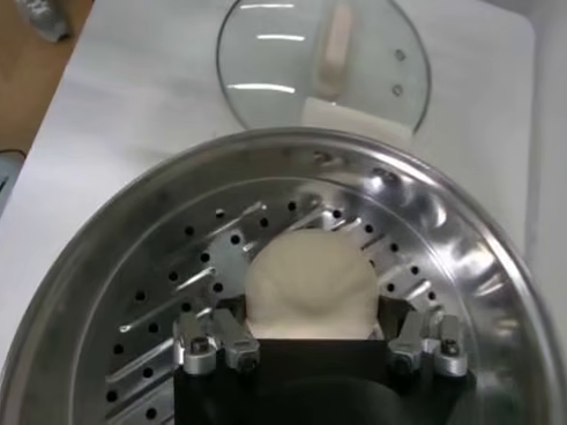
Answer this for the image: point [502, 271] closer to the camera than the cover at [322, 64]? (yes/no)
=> Yes.
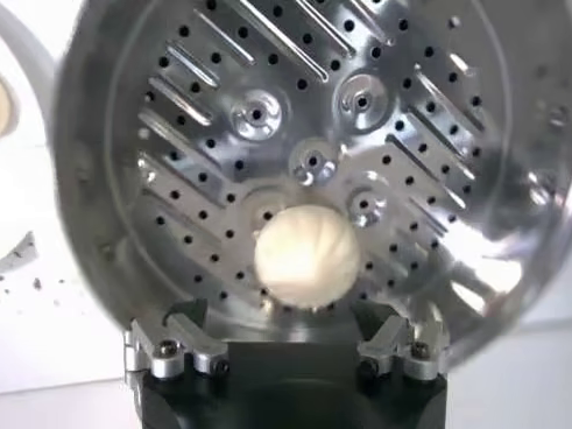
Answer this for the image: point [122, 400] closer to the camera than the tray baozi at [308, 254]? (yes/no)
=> No.
